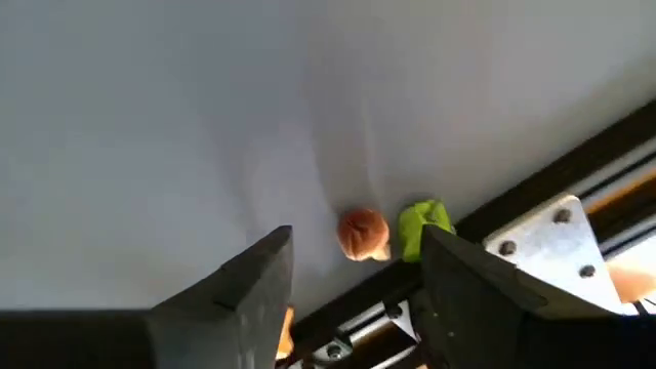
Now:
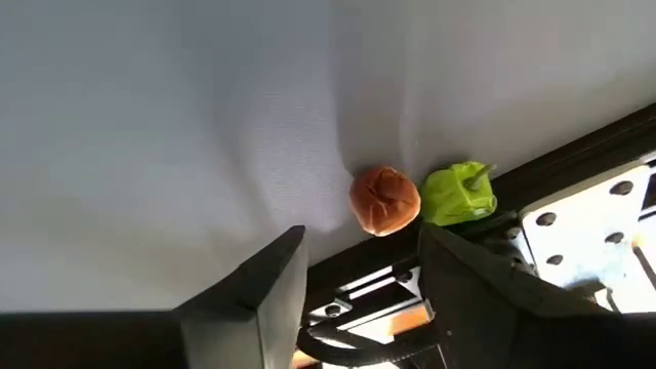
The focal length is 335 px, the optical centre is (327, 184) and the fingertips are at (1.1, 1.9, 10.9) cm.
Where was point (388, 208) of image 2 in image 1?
[362, 235]
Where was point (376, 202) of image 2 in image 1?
[352, 231]
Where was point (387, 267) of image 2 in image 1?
[379, 303]
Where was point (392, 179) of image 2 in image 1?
[365, 215]
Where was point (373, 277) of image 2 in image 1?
[368, 315]
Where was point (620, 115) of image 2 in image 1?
[551, 158]
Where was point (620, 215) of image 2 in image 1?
[578, 245]
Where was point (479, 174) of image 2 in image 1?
[434, 206]
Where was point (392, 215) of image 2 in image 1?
[365, 240]
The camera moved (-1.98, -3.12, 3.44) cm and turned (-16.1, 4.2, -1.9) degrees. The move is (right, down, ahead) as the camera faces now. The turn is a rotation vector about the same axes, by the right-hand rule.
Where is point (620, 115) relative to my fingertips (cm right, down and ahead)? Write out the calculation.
Same point in image 1: (551, 158)
Lens distortion: small
Corrected for the turn = (551, 158) rotated by (16.1, -4.2, 1.9) degrees = (531, 70)
Disparity in x = 531 - 620 = -89 px
Pixels from centre = 531 - 327 = 204 px
Depth = (focal length · move right - pixels from centre · move ahead) / disparity = (335 · (-1.98) - 204 · 3.44) / (-89) = (-663.3 - 701.76) / (-89) = -1365.06 / (-89) = 15.3 cm
Right of the camera ≈ 13.6 cm
Down from the camera ≈ -3.2 cm
Offset = (right, down, depth) - fingertips = (13.6, -3.2, 15.3) - (1.1, 1.9, 10.9) = (12.5, -5.1, 4.4) cm
Between the fingers? no
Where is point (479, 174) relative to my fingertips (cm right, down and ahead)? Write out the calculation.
Same point in image 1: (434, 206)
Lens distortion: small
Corrected for the turn = (434, 206) rotated by (16.1, -4.2, 1.9) degrees = (410, 114)
Disparity in x = 410 - 479 = -69 px
Pixels from centre = 410 - 327 = 83 px
Depth = (focal length · move right - pixels from centre · move ahead) / disparity = (335 · (-1.98) - 83 · 3.44) / (-69) = (-663.3 - 285.52) / (-69) = -948.82 / (-69) = 13.8 cm
Right of the camera = (x - centre x) · depth / focal length = (479 - 327) · 13.8 / 335 = 6.3 cm
Down from the camera = (y - centre y) · depth / focal length = (174 - 184) · 13.8 / 335 = -0.4 cm
Offset = (right, down, depth) - fingertips = (6.3, -0.4, 13.8) - (1.1, 1.9, 10.9) = (5.2, -2.3, 2.9) cm
Between the fingers? no
